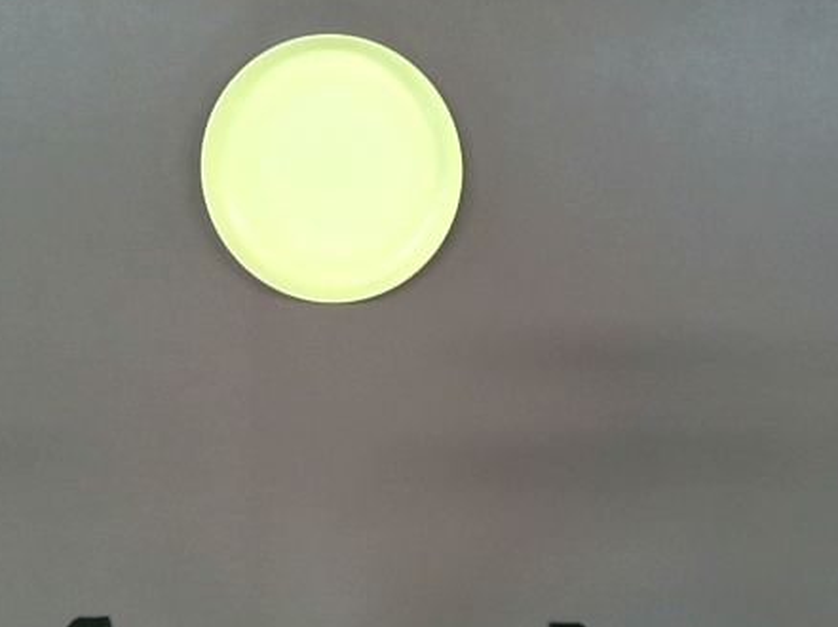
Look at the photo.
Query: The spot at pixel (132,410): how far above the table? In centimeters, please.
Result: 0.0 cm
